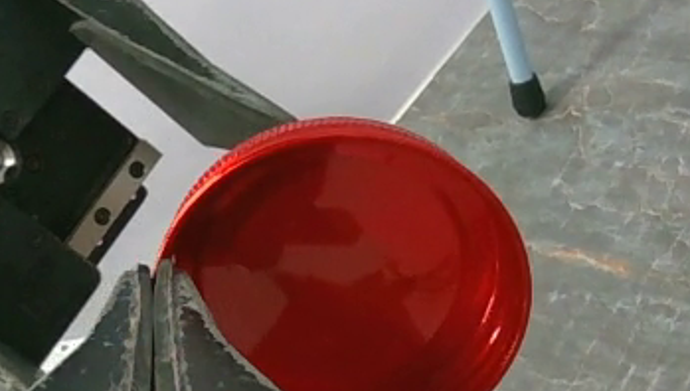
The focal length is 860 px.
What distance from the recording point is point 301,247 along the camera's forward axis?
0.500 ft

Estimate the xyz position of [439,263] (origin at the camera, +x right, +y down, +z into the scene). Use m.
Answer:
(0.016, 0.012, 0.158)

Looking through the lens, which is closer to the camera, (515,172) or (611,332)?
(611,332)

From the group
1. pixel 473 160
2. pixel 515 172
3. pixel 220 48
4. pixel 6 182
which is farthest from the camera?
pixel 220 48

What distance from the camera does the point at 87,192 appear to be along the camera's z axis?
27.8 cm

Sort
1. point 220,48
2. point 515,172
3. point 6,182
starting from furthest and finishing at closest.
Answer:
1. point 220,48
2. point 515,172
3. point 6,182

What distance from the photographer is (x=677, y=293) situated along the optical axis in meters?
0.427

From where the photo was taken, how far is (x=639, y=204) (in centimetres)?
47.4

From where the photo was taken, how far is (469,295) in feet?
0.525

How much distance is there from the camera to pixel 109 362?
3.85 inches

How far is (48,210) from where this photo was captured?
26.9 cm

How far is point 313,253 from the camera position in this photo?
0.503 feet

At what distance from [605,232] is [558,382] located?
85 millimetres

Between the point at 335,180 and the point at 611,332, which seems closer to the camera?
the point at 335,180

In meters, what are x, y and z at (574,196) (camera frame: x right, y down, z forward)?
(0.124, 0.000, 0.513)

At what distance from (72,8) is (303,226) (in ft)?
0.411

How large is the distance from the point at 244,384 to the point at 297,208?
0.191 ft

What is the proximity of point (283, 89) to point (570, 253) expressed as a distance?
1.141 ft

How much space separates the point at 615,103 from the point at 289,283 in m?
0.412

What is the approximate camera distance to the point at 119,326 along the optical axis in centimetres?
11.0

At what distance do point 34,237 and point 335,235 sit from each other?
0.138m

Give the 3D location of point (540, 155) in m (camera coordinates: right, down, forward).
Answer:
(0.114, -0.025, 0.553)
